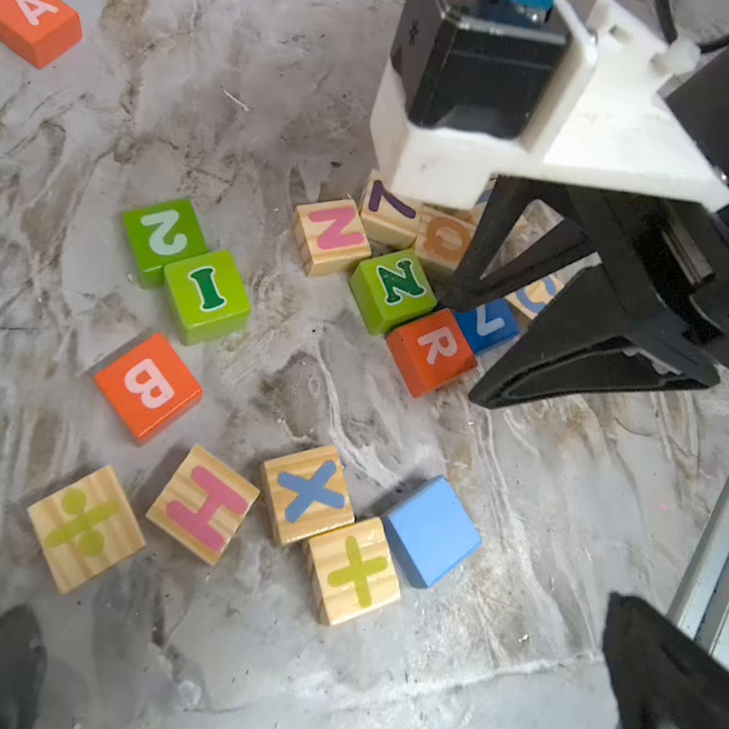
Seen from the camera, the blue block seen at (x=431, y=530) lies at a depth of 22.3 cm.
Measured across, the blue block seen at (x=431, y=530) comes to 3.4 cm.
